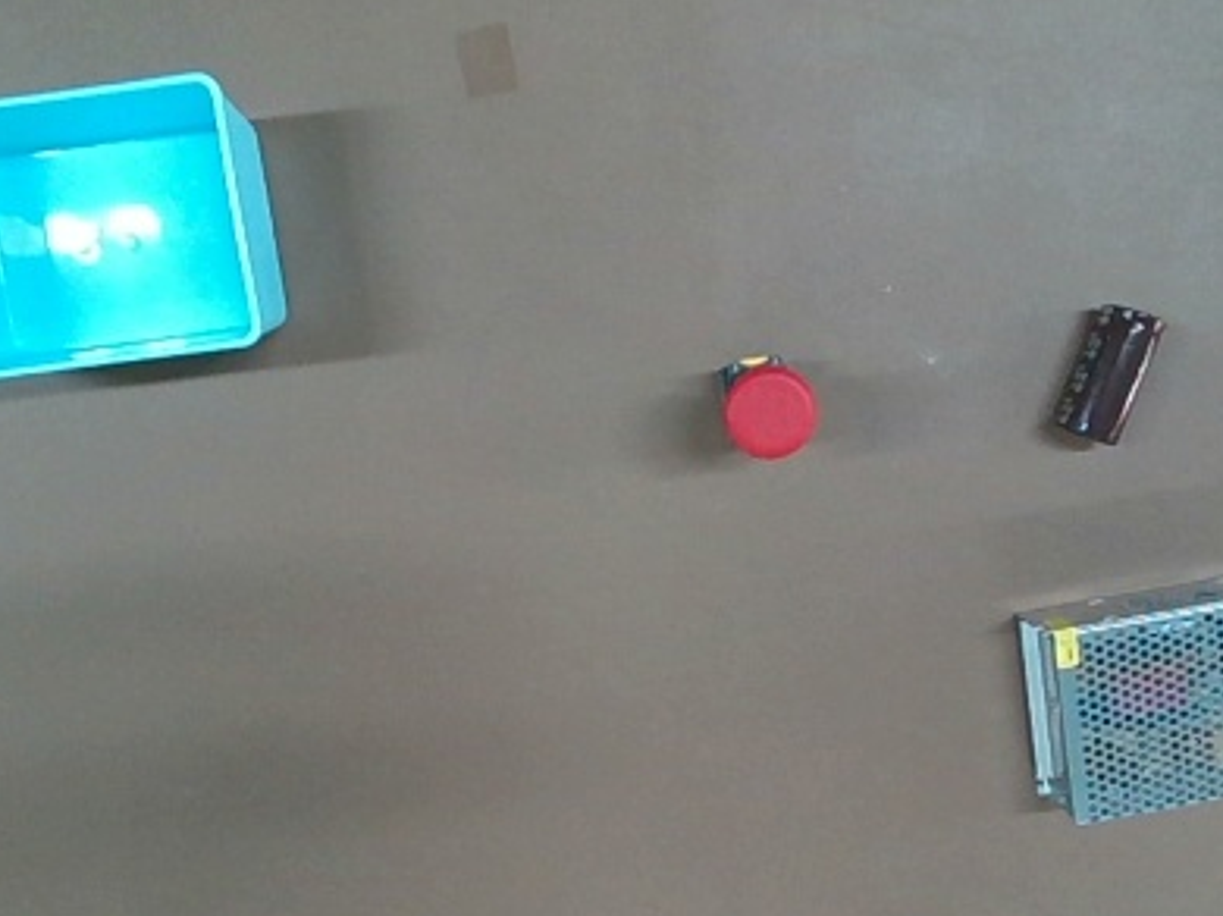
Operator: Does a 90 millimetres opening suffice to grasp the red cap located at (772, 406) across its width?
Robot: Yep
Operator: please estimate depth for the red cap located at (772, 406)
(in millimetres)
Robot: 504 millimetres, roughly.
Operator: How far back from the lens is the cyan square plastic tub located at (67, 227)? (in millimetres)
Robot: Close to 553 millimetres.
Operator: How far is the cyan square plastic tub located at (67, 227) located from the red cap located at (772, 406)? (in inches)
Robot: Roughly 13.1 inches in a straight line.
